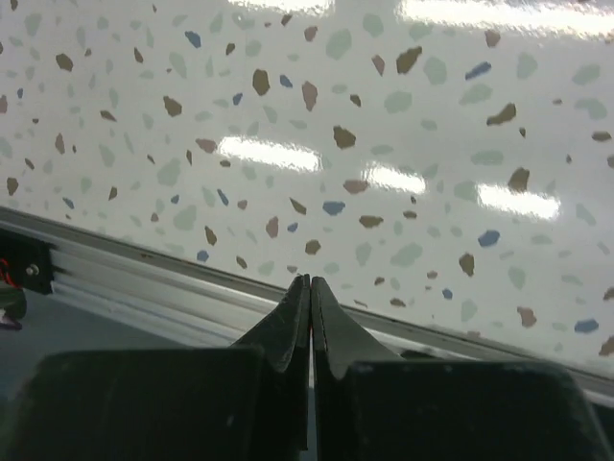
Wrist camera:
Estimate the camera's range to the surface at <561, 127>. approximately 0.241 m
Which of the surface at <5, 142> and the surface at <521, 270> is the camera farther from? the surface at <5, 142>
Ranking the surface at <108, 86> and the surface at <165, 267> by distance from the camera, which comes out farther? the surface at <165, 267>
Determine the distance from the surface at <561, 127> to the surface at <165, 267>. approximately 0.362 m
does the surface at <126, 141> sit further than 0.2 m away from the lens yes
